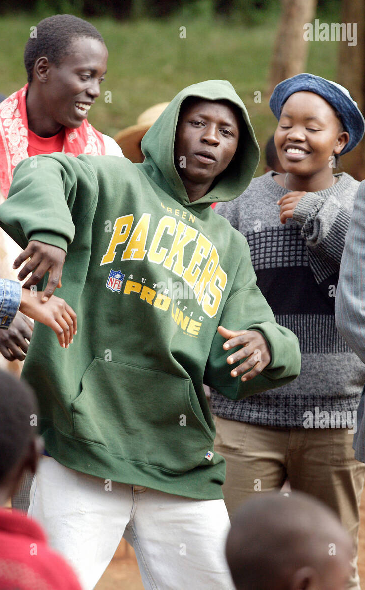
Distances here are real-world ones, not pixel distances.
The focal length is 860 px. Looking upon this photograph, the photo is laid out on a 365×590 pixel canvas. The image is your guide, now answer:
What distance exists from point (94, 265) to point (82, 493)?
0.71 metres

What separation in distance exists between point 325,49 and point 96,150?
11.9 metres

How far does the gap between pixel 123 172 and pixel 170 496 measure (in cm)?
105

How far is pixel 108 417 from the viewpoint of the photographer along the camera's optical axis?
8.79 ft

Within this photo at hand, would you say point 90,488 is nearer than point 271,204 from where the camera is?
Yes

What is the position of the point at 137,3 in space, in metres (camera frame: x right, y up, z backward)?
(-0.82, 5.32, -15.85)

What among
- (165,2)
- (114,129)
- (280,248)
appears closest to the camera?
(280,248)

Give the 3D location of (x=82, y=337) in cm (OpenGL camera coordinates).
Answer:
(-31, -13, -269)

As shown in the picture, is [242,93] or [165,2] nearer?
[242,93]

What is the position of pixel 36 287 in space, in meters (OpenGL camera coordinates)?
(-0.44, 0.02, -2.59)

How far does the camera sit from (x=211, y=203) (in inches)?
120

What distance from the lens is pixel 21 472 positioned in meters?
1.77

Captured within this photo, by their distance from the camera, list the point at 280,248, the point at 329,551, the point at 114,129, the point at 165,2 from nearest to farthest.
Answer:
the point at 329,551 → the point at 280,248 → the point at 114,129 → the point at 165,2

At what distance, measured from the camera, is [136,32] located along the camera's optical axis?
1459 cm

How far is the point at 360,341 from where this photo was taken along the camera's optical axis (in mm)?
2819

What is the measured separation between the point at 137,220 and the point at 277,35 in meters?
8.90

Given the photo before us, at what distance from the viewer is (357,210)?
9.52ft

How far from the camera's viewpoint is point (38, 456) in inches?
71.8

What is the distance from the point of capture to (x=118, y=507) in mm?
2658

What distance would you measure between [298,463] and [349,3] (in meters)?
5.62

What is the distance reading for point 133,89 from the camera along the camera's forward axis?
1282 centimetres

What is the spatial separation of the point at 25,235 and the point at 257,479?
1580 mm

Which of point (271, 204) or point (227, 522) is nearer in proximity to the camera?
point (227, 522)
